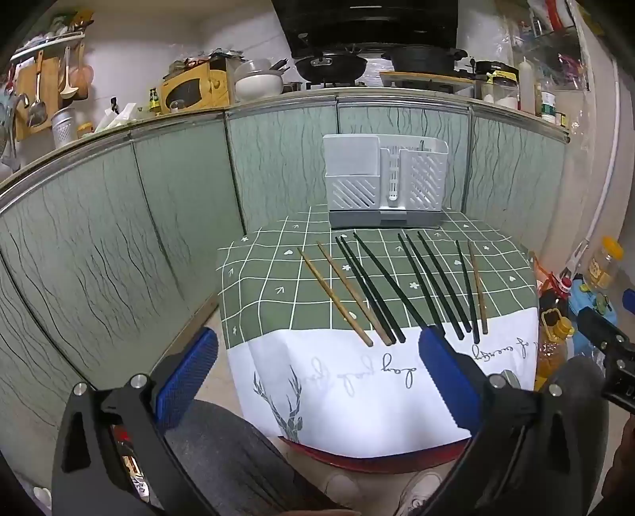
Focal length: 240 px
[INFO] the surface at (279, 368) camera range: 27 cm
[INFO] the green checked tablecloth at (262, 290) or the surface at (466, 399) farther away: the green checked tablecloth at (262, 290)
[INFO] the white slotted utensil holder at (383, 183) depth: 44 cm
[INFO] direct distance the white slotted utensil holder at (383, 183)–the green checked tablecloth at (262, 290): 30 cm
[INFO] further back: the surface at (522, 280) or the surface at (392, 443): the surface at (522, 280)
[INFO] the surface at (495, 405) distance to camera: 5 cm
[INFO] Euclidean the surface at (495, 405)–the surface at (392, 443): 17 cm
